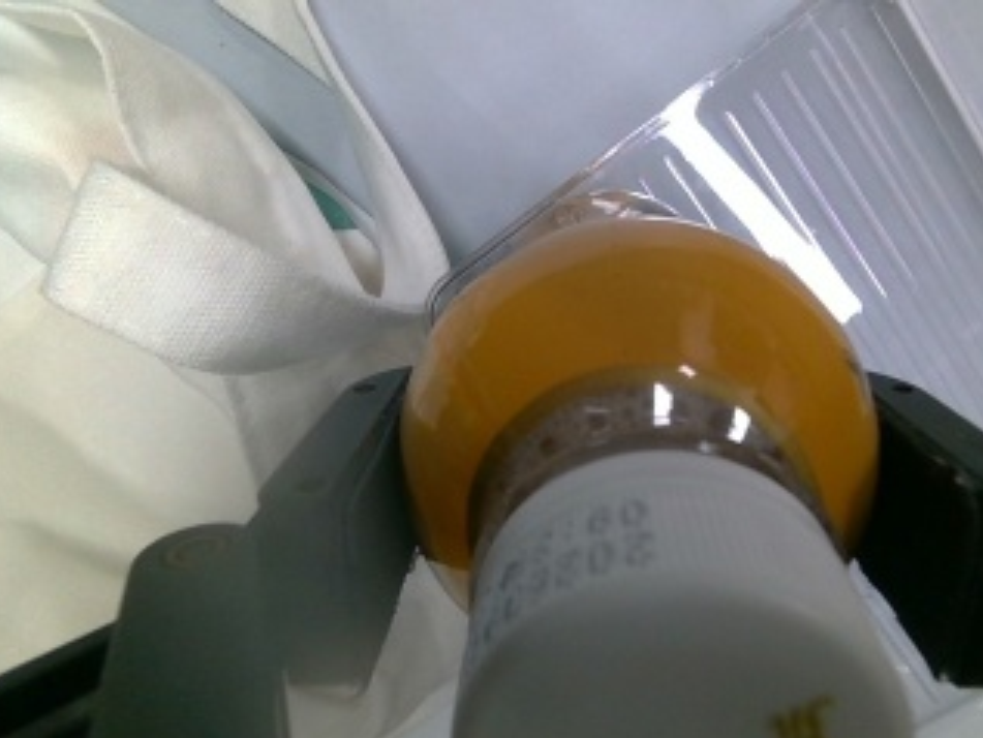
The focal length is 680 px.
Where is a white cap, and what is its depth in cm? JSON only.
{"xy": [671, 627], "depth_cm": 5.0}
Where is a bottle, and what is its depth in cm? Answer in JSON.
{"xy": [640, 423], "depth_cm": 6.8}
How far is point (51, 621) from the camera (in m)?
0.211
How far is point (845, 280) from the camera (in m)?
0.223
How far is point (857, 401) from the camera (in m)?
0.081
